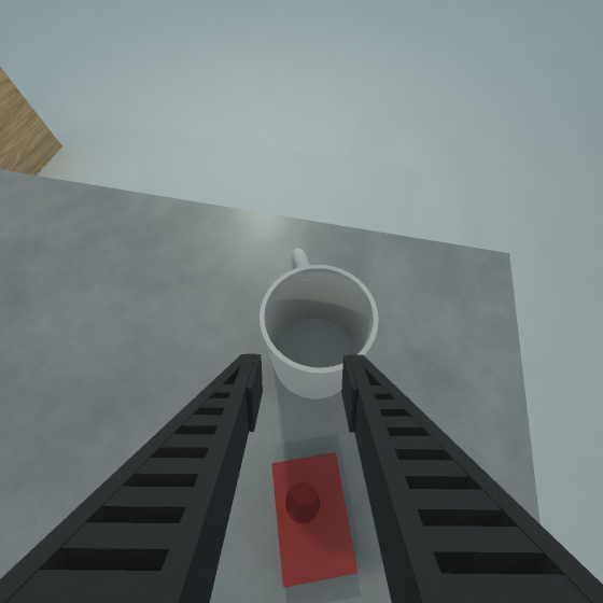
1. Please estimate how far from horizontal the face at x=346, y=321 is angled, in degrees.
90°
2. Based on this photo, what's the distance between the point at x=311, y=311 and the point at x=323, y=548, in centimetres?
16.6 cm
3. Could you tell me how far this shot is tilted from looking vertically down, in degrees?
27°
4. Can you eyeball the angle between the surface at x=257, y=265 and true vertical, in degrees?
90°
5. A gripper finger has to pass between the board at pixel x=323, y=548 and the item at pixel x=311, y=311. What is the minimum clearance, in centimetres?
4.1 cm
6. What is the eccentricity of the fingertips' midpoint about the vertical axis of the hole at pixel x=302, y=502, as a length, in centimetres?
5.1 cm
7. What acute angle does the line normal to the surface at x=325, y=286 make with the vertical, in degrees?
90°
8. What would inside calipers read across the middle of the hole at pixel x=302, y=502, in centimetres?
2.4 cm
